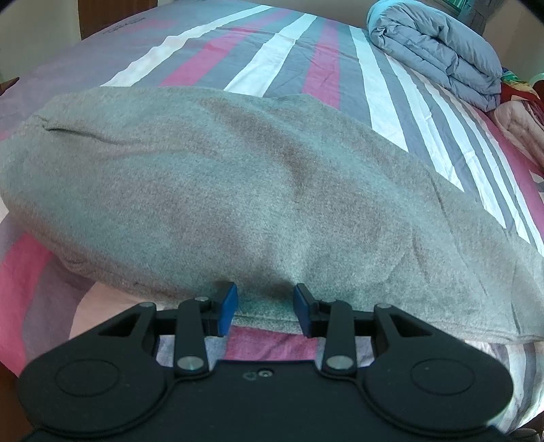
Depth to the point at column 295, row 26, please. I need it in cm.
56.3cm
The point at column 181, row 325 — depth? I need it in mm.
78mm
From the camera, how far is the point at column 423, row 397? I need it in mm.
41mm
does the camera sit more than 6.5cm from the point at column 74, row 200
yes
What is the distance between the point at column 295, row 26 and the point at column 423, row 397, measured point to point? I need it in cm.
85.7cm
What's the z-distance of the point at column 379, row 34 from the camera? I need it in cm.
55.9cm
